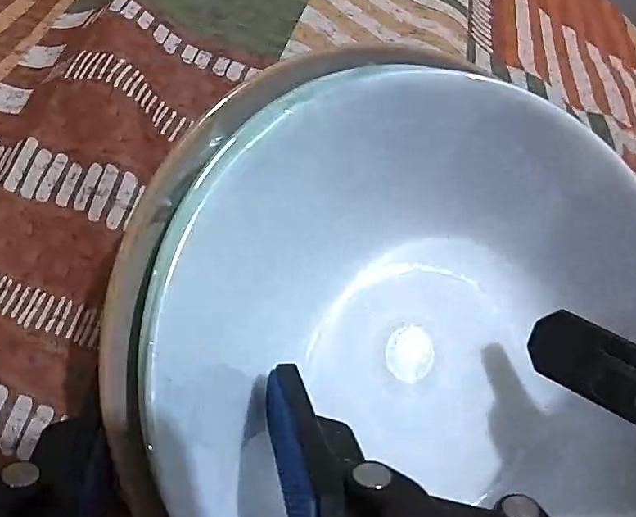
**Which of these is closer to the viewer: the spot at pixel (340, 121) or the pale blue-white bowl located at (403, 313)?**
the spot at pixel (340, 121)

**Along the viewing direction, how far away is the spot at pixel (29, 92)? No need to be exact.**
around 6 inches

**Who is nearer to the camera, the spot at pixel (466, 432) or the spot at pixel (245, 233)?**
the spot at pixel (245, 233)

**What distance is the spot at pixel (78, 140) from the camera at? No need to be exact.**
around 5 inches

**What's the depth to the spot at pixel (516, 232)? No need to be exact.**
around 6 inches

